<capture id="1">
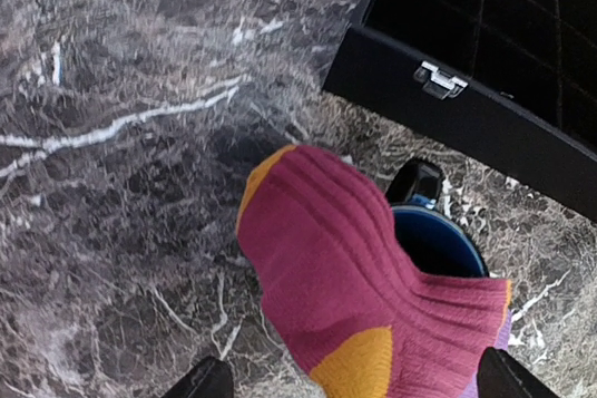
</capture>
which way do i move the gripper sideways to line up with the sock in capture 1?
Right

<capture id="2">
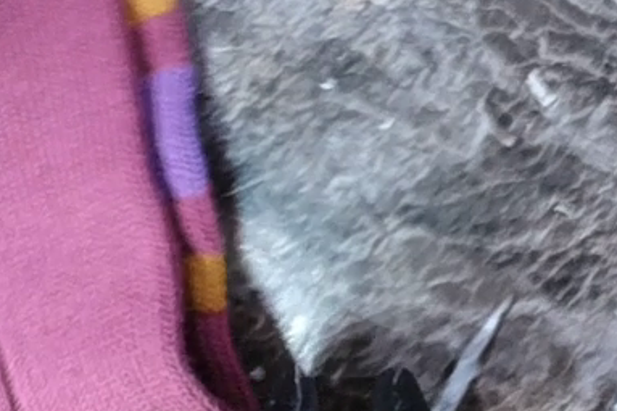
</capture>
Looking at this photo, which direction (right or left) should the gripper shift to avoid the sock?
Right

